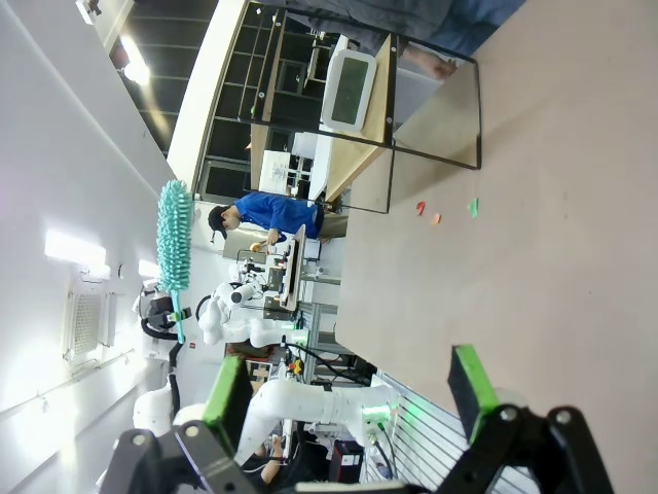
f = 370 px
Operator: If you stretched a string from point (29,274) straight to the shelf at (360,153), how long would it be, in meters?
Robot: Roughly 2.35 m.
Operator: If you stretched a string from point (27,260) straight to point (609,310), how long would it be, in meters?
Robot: Roughly 2.67 m.
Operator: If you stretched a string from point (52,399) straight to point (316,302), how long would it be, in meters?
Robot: Roughly 2.18 m.
